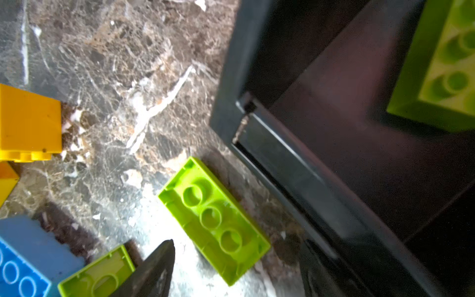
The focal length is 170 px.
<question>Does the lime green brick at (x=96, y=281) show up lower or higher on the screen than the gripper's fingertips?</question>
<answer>lower</answer>
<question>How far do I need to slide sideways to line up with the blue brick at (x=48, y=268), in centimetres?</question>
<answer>left 12 centimetres</answer>
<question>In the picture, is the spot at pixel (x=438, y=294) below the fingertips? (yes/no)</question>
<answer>yes</answer>
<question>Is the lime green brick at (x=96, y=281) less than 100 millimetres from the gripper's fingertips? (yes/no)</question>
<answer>yes</answer>
